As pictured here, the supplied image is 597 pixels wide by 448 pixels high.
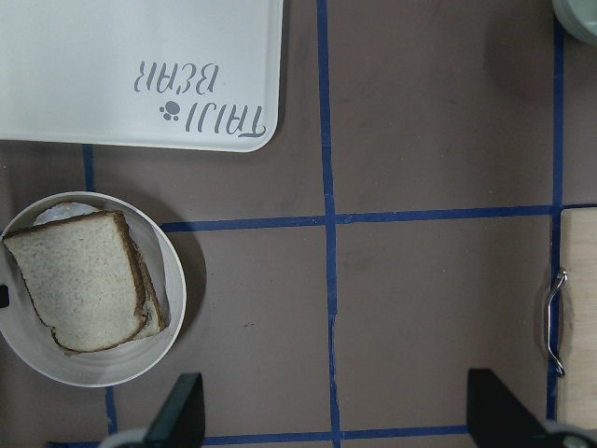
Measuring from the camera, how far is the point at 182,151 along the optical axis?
1.456 feet

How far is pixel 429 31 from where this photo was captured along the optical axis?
1.416ft

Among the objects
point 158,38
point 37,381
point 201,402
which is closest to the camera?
point 201,402

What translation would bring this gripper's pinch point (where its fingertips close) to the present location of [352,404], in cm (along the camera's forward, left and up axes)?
(31.4, -4.5, -14.0)

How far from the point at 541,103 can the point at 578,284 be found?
190 mm

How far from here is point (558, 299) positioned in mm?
460

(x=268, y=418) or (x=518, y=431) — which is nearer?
(x=518, y=431)

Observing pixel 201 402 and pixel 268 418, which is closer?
pixel 201 402

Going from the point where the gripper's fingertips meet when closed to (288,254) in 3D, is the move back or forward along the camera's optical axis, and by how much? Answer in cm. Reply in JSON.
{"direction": "forward", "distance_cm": 29.6}

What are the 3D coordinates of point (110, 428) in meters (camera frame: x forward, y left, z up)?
(0.477, 0.209, -0.226)

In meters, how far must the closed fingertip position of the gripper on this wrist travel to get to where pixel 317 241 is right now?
0.30

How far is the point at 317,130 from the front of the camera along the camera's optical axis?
44.2cm

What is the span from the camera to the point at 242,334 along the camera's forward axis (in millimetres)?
465

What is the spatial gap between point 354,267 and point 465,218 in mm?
127

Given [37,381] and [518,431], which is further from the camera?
[37,381]

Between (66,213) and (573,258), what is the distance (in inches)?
20.20

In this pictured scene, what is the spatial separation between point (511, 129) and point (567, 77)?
7.5cm

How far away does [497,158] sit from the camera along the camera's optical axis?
0.45 meters

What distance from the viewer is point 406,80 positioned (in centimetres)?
43.7

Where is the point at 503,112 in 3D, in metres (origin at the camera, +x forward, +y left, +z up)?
(0.441, -0.206, 0.113)

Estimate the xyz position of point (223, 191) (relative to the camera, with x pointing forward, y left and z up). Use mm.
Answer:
(449, 80, 33)

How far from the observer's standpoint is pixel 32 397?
47.3 cm

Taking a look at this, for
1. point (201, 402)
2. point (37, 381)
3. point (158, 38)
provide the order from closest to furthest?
1. point (201, 402)
2. point (158, 38)
3. point (37, 381)

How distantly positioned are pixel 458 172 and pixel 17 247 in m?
0.45

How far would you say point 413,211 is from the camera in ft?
1.48

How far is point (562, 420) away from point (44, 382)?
0.56 metres

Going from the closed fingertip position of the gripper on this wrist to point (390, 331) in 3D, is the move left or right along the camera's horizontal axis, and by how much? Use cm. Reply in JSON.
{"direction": "right", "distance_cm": 8.5}
